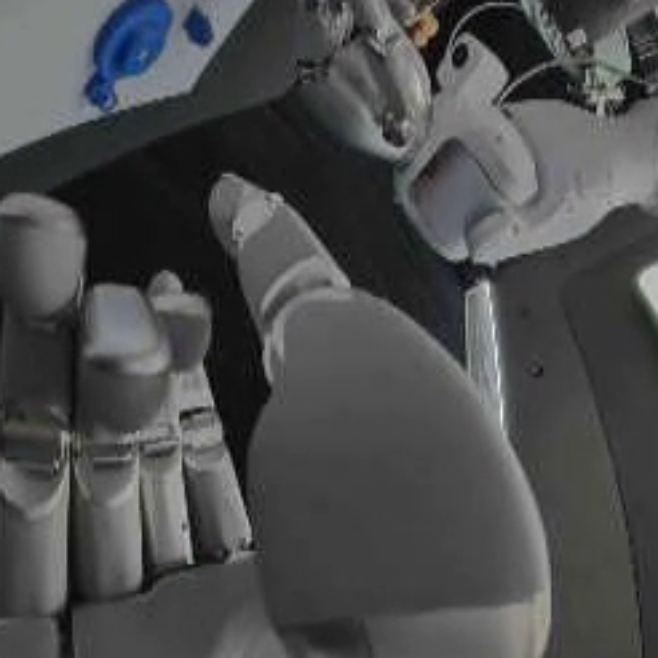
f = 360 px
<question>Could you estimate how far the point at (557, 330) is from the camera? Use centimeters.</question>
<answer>~200.2 centimeters</answer>
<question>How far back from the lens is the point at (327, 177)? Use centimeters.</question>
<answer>~151.4 centimeters</answer>
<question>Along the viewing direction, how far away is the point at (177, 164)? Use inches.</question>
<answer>~32.6 inches</answer>
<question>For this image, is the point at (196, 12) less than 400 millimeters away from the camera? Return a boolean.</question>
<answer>True</answer>
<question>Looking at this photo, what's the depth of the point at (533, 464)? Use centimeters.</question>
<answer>~157.4 centimeters</answer>
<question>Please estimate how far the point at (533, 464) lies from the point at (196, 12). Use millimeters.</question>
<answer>~1870 millimeters</answer>
